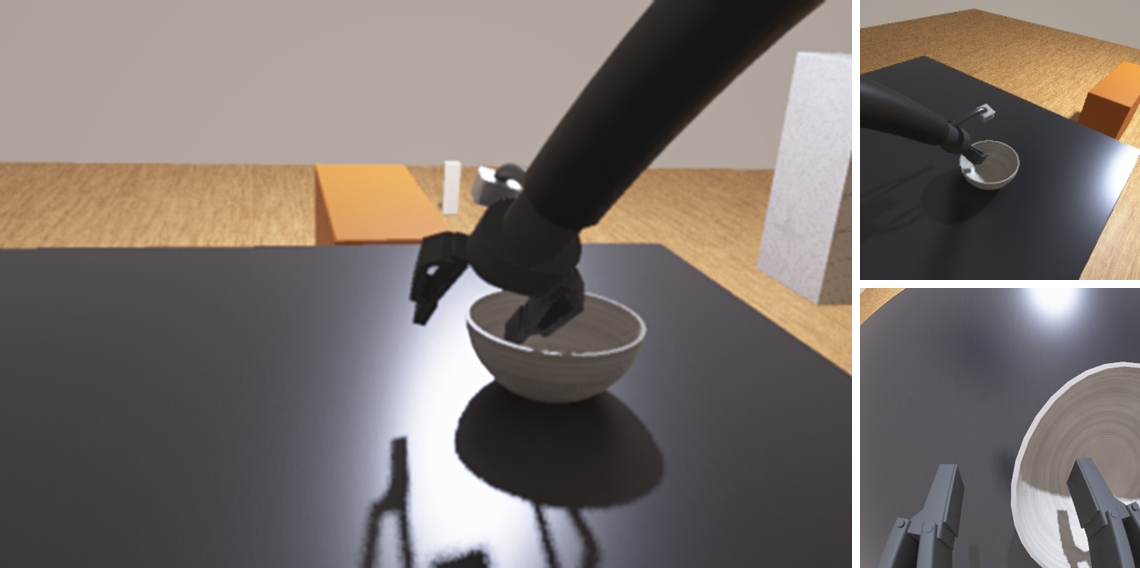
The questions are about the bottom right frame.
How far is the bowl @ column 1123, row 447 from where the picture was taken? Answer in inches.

About 4.8 inches from the camera.

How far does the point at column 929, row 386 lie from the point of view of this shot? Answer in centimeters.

The point at column 929, row 386 sits about 18.6 centimeters away.

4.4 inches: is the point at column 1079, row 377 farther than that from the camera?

no

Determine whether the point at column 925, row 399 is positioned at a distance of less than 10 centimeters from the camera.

no

